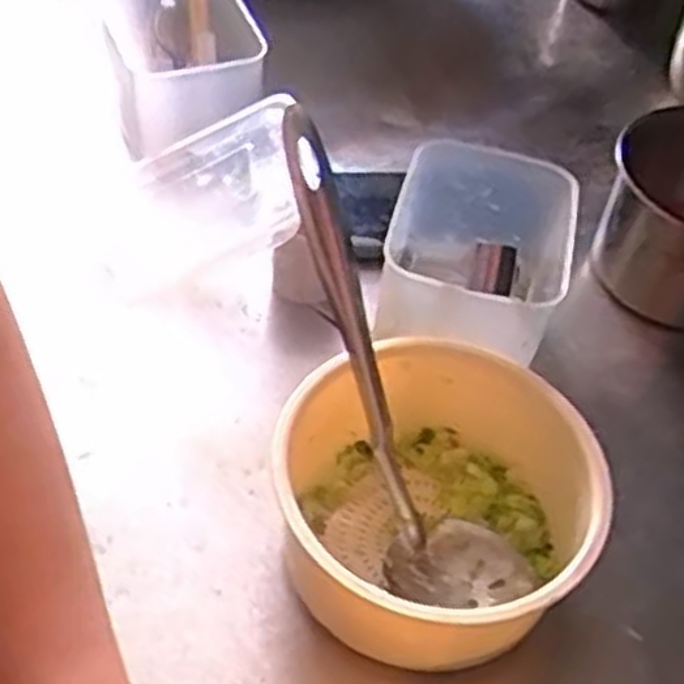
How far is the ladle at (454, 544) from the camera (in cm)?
44.8
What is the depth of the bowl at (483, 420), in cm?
43.5
